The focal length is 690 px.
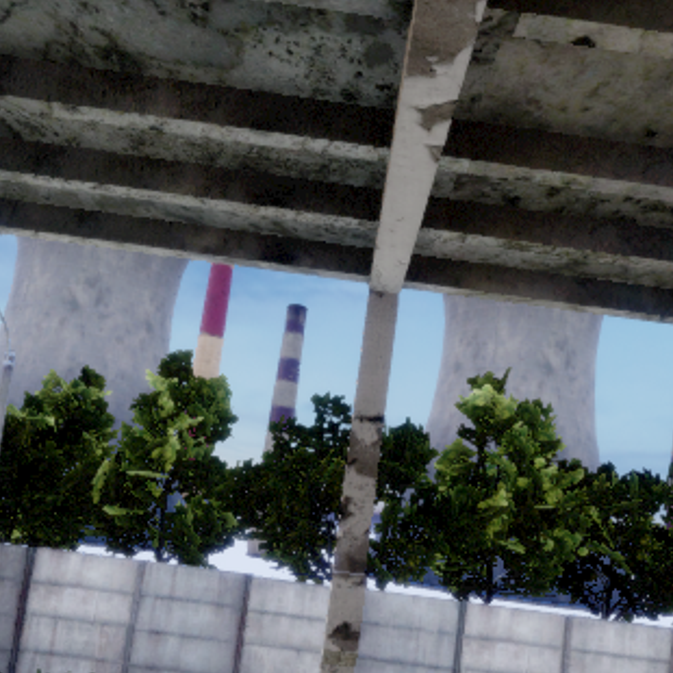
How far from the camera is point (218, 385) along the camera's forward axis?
80.7 feet

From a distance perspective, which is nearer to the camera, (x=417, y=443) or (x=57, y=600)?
(x=57, y=600)

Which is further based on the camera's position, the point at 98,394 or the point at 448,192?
the point at 98,394

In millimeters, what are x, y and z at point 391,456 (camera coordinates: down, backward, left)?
(4036, -22068, -1816)

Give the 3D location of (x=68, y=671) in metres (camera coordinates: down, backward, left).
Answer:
(9.16, -17.75, 7.27)

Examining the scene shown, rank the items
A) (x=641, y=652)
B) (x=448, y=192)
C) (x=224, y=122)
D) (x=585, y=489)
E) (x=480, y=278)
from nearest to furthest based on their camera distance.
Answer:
(x=224, y=122), (x=448, y=192), (x=480, y=278), (x=641, y=652), (x=585, y=489)

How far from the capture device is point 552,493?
22.1 meters

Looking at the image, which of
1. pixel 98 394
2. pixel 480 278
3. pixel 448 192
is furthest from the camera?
pixel 98 394

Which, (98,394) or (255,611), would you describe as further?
(98,394)

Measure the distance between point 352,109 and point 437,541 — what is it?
648 inches

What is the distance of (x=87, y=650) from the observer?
18.1m

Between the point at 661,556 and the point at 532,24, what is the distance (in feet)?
74.5

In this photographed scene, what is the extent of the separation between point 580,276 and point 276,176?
3133 mm

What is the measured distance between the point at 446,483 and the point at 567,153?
1885cm

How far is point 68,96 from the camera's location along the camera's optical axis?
16.9 ft

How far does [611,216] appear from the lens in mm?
5963

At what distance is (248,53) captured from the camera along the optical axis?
4862 millimetres

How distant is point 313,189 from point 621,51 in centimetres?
271

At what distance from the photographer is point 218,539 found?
22412 millimetres

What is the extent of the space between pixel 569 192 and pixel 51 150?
4.25 meters

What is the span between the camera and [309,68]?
4908 mm

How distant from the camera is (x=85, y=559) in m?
18.8

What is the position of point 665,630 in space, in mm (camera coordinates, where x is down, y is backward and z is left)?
(8372, -18326, -9332)
